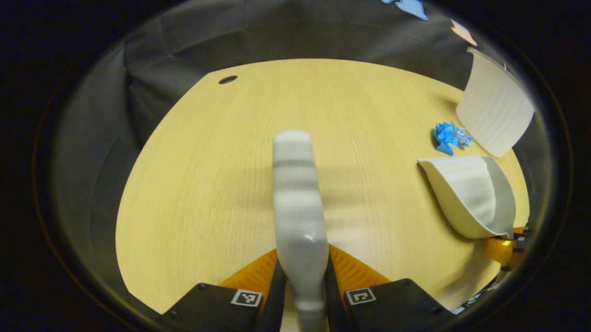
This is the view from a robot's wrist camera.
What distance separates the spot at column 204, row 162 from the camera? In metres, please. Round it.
0.21
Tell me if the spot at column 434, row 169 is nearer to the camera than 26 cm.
Yes
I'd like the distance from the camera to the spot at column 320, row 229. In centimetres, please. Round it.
10
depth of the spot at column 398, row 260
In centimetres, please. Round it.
12
